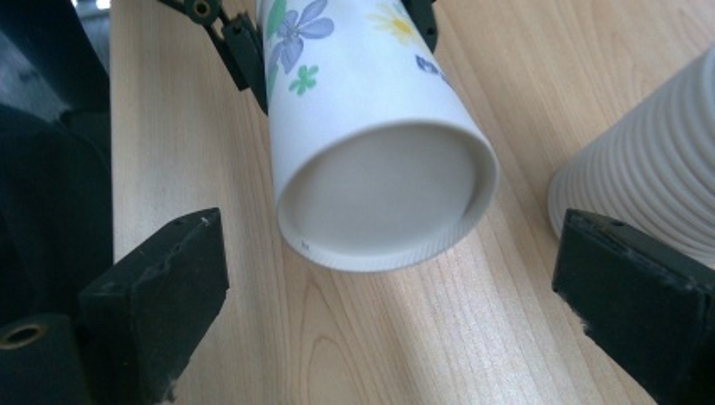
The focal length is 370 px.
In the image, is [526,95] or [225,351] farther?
[526,95]

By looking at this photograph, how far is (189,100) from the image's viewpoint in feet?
0.753

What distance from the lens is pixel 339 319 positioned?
0.183 m

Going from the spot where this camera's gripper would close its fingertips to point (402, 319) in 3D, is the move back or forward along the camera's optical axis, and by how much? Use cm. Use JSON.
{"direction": "forward", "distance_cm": 7.1}

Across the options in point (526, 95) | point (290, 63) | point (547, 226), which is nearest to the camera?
point (290, 63)

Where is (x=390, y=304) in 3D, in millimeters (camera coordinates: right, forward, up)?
(17, 186, -52)

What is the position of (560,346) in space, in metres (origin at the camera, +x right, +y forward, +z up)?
(0.100, 0.178, -0.071)

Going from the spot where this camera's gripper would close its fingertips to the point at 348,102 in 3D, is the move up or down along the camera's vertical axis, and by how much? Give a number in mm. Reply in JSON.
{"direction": "up", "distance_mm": 29}

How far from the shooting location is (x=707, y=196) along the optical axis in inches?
4.61

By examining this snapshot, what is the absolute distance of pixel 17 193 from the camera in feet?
0.787

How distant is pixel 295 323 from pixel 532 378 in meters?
0.117

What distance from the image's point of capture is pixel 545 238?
7.77 inches

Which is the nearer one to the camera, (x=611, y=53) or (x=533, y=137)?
(x=533, y=137)

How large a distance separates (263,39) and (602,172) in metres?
0.149

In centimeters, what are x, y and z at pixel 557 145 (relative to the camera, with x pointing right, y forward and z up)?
(11.9, 21.7, 3.3)

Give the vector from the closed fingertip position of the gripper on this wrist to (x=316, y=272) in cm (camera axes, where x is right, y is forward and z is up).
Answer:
(-3.0, 7.9, -3.0)

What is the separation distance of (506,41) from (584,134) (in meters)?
0.080

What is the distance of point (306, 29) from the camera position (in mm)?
100

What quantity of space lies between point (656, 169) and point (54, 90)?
551 mm

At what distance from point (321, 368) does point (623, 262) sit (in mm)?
143

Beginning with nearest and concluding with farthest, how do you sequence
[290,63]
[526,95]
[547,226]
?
1. [290,63]
2. [547,226]
3. [526,95]

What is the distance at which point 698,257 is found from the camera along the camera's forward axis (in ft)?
0.476

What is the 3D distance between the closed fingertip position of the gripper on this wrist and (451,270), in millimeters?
94

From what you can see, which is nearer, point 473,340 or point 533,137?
point 473,340

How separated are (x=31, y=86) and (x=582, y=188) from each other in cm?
124.7

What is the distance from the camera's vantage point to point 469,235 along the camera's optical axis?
0.650 ft

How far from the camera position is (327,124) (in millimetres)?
81
